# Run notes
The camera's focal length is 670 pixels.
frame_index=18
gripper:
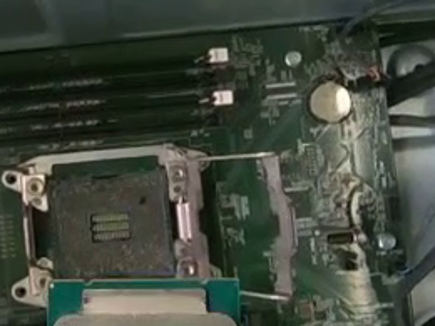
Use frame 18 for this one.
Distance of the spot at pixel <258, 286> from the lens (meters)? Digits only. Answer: 0.339
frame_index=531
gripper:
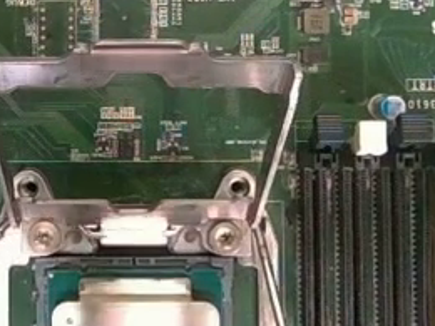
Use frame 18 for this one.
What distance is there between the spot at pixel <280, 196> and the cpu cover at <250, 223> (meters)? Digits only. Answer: 0.020
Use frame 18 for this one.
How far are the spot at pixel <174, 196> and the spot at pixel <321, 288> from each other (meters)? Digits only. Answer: 0.085
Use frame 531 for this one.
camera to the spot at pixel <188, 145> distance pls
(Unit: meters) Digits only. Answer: 0.179
